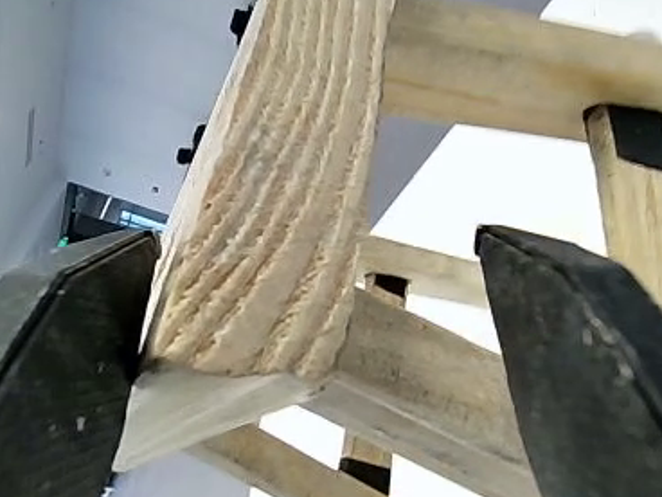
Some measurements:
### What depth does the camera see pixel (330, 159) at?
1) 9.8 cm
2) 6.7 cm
1)

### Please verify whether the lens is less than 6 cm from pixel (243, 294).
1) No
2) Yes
1)

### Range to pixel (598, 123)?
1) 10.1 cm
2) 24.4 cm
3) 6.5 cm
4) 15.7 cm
4)

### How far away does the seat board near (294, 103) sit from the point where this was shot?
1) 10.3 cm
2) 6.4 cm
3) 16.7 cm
1)

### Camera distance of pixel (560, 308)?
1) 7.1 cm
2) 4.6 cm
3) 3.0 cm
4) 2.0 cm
1)

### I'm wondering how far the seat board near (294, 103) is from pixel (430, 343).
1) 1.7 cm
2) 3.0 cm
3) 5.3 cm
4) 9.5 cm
3)

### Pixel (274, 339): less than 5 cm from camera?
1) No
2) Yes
1)

